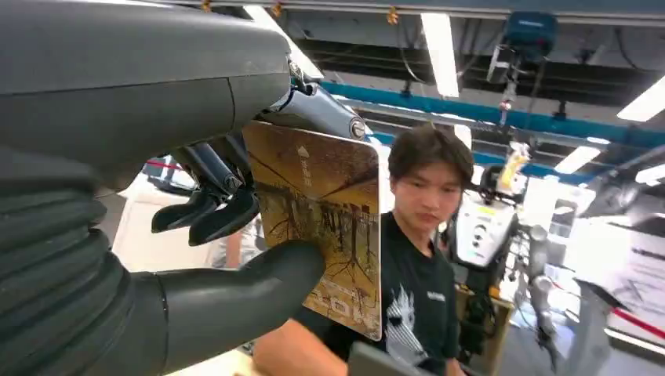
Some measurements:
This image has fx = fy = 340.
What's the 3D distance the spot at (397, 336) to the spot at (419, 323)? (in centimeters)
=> About 5.6 centimeters apart.
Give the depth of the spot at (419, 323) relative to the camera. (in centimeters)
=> It's 66.9 centimeters away.
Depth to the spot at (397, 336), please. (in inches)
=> Its depth is about 25.3 inches.
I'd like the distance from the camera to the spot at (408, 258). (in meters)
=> Approximately 0.707 meters.
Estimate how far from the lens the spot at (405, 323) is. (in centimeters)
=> Depth: 65.3 centimeters.
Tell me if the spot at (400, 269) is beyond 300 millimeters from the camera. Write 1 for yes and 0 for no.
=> 1
